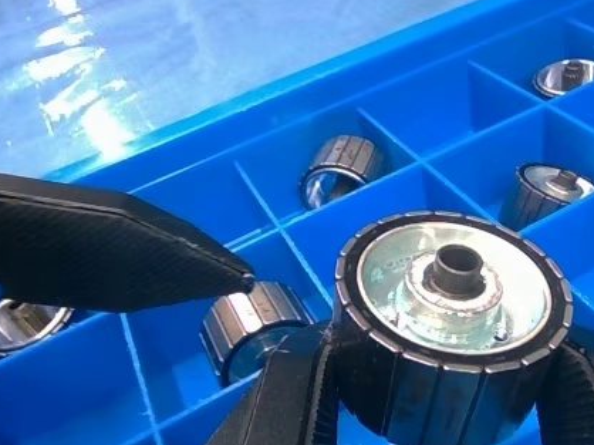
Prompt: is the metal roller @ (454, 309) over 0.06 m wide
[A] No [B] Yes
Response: A

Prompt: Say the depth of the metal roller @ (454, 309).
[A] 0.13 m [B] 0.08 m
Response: B

